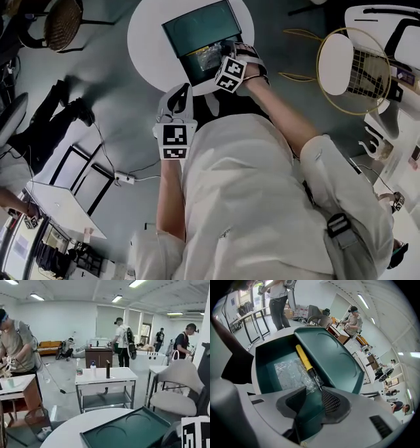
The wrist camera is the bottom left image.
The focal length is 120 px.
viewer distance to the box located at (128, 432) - 1 foot
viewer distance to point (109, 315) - 18 feet
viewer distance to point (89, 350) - 11 feet
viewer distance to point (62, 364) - 15 feet
